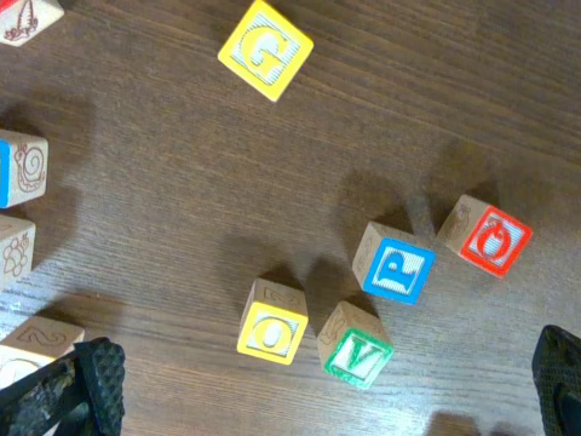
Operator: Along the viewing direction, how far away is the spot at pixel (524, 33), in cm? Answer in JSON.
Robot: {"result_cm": 19.9}
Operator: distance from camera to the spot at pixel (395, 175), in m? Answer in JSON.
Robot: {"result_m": 0.216}
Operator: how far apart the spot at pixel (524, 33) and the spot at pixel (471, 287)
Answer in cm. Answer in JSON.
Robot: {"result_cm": 14.6}
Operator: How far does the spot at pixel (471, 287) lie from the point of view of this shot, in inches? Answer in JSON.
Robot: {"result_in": 9.2}
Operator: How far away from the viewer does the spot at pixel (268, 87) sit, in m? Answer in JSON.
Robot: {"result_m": 0.173}
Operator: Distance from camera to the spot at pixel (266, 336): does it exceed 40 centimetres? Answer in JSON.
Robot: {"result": false}
